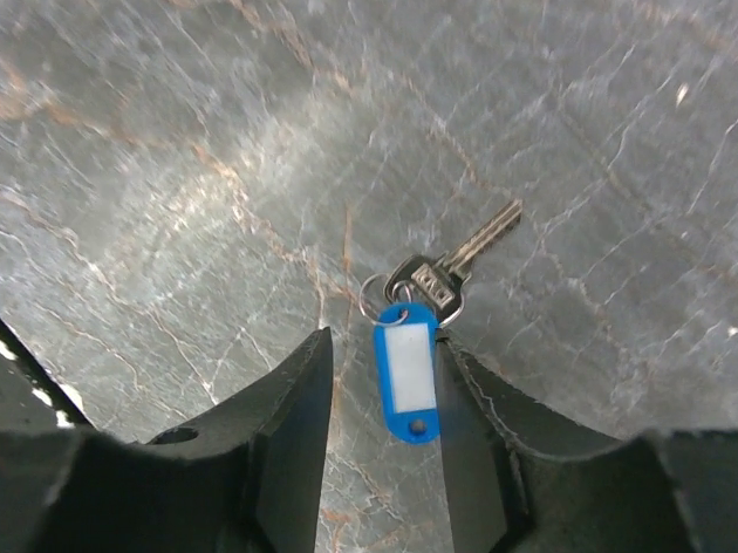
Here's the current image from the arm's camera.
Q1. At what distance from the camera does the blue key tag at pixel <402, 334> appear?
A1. 6.5 in.

